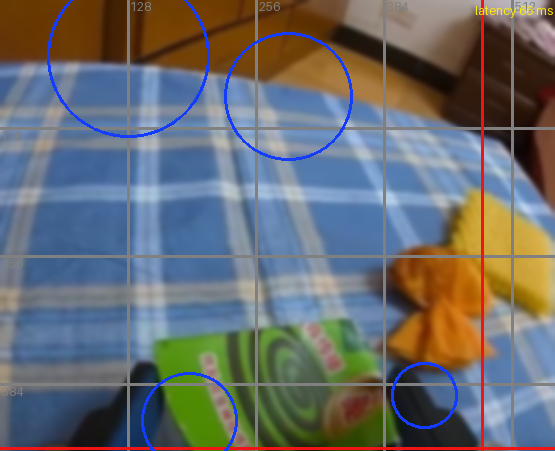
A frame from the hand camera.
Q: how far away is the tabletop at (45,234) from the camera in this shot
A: 18.4 centimetres.
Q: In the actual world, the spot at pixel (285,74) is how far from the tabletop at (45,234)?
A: 163.4 centimetres.
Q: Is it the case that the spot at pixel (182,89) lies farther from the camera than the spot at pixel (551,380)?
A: Yes.
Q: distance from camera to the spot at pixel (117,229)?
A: 19.7 centimetres.
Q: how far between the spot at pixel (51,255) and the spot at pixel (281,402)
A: 13.4 centimetres.
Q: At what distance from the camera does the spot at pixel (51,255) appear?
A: 17.7 centimetres.
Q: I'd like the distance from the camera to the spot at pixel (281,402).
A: 10.4 centimetres.
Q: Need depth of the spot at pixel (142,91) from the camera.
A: 29.1 centimetres.
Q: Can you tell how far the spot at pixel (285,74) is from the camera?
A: 168.2 centimetres.
